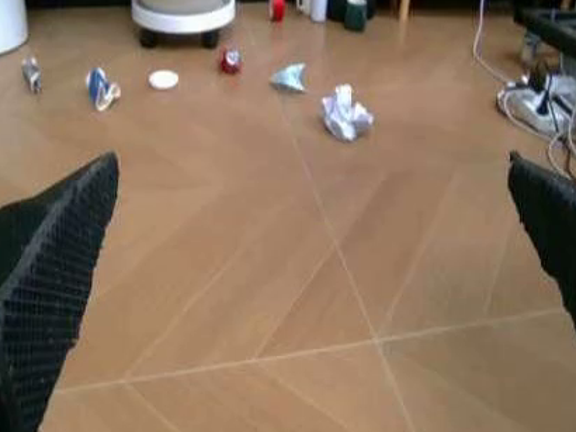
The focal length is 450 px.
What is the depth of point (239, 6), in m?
2.020
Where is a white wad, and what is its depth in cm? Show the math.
Position in the image: (347, 114)
Endpoints: (326, 127), (359, 103)
Size in the image = √((359 − 326)² + (127 − 103)²) = 41 px
Actual size ≈ 10.8 cm
Distance = focal length × actual size / size in the image = 450 × 10.8 / 41 = 118.5 cm
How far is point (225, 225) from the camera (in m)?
0.924
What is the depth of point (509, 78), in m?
1.529
